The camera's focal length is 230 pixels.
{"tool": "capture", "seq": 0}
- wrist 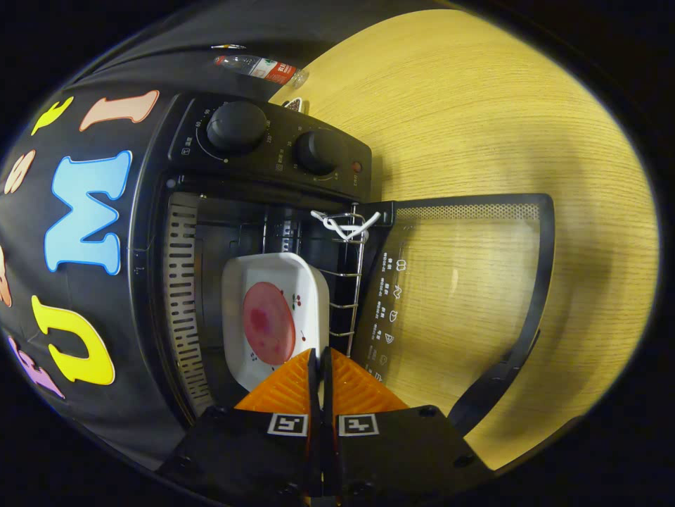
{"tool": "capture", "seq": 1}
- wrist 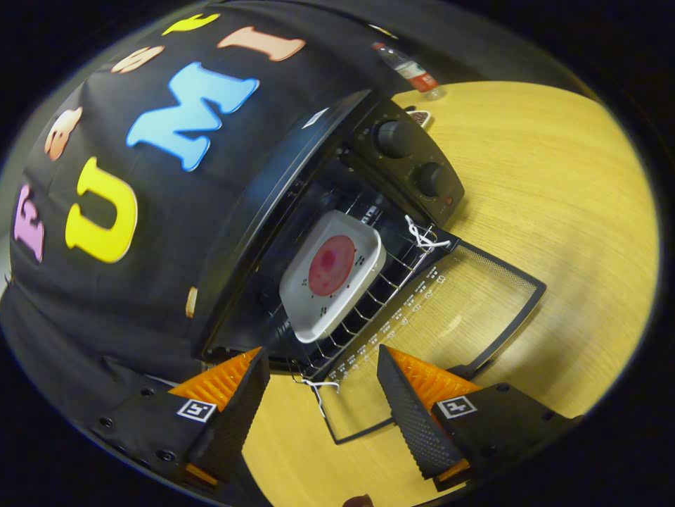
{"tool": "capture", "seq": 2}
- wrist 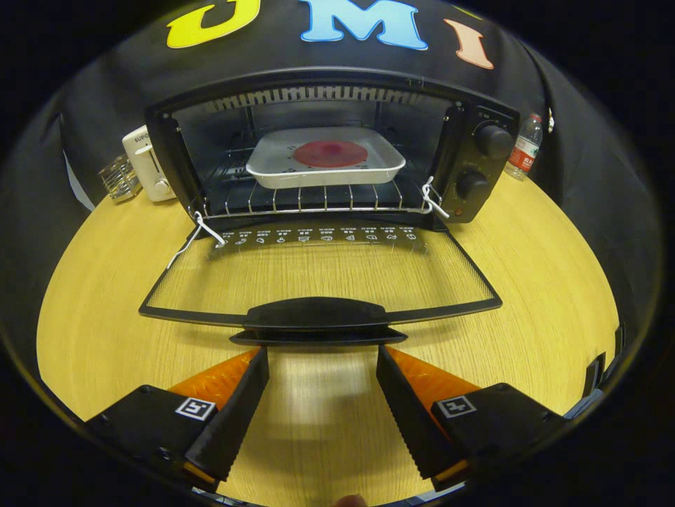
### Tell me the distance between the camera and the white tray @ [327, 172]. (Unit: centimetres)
17.5 centimetres from the camera.

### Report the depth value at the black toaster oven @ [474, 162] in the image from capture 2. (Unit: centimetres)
The black toaster oven @ [474, 162] in the image from capture 2 sits about 16.8 centimetres away.

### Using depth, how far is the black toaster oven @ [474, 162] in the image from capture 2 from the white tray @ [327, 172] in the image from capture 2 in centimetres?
14.1 centimetres

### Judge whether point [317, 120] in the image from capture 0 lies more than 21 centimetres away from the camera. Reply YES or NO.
NO

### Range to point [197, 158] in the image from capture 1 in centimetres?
Its depth is about 44.9 centimetres.

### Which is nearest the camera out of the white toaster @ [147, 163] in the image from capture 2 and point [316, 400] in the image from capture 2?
The nearer one is point [316, 400] in the image from capture 2.

